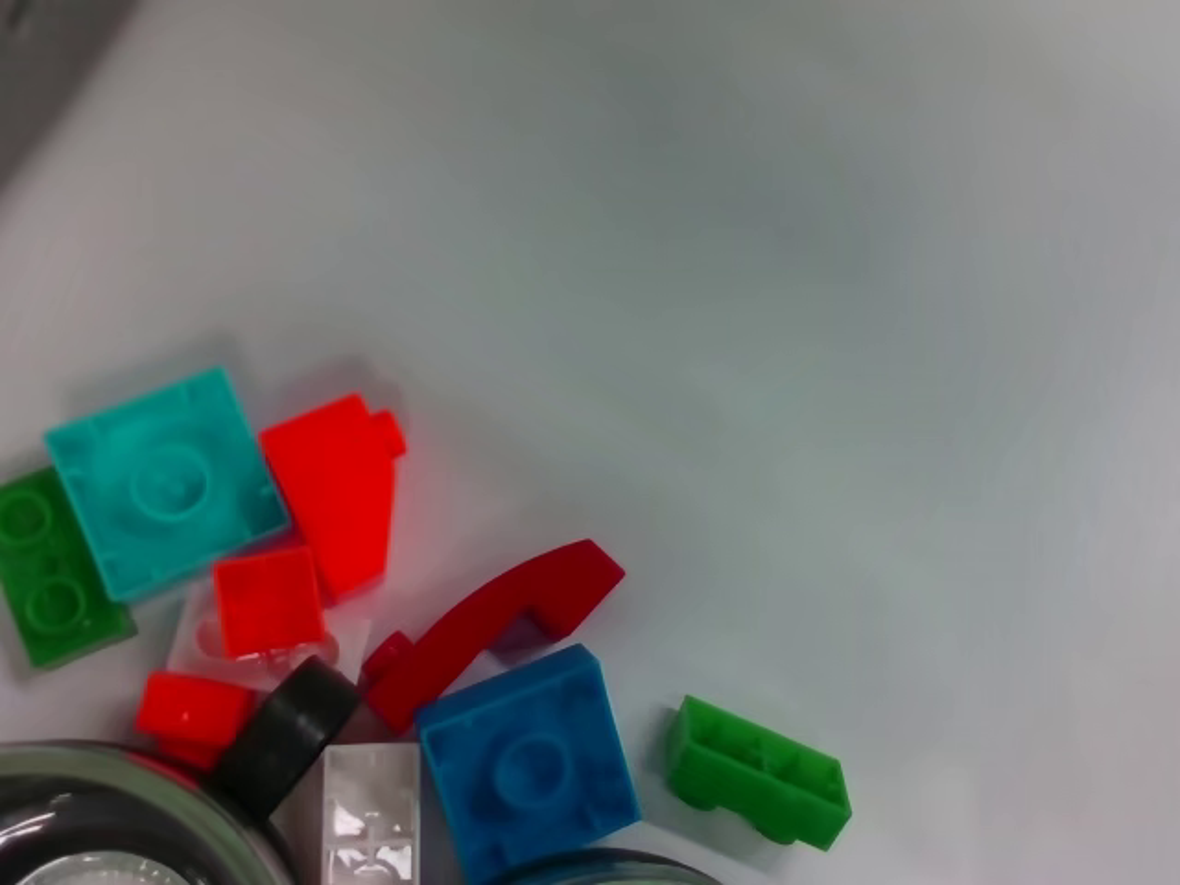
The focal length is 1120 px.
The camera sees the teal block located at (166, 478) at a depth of 19 centimeters.
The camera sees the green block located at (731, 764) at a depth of 19 centimeters.
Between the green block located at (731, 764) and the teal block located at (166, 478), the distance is 11 centimeters.
